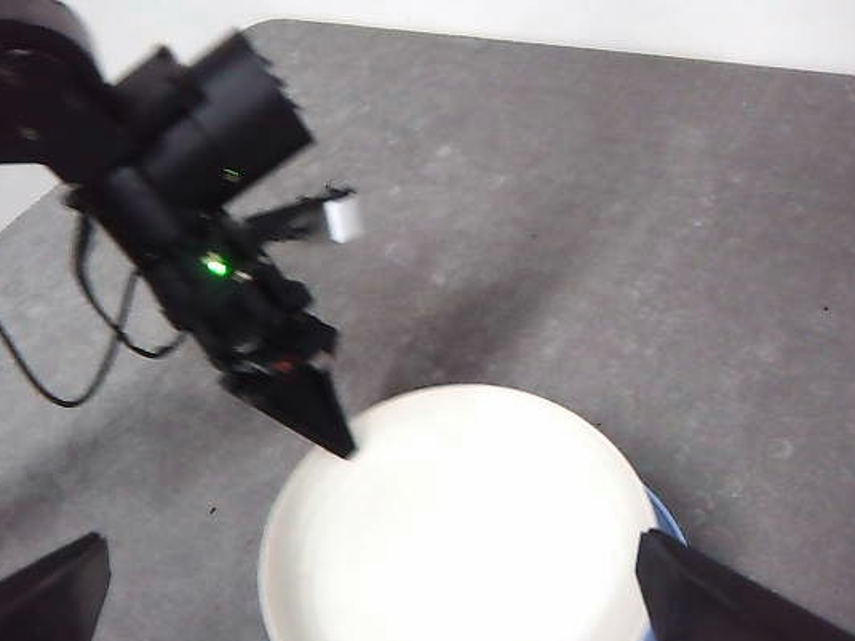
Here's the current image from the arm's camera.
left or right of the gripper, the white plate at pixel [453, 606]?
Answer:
right
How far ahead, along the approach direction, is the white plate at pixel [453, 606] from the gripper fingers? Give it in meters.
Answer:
0.190m
